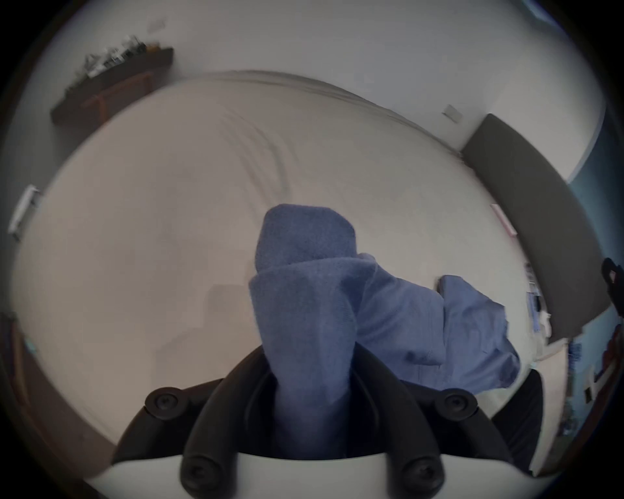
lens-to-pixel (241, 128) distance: 324 millimetres
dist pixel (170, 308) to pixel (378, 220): 298 millimetres
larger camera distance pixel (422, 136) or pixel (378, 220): Pixel (422, 136)
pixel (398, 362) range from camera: 157 millimetres
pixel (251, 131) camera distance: 323 millimetres
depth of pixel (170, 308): 139 millimetres
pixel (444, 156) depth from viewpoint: 737 millimetres
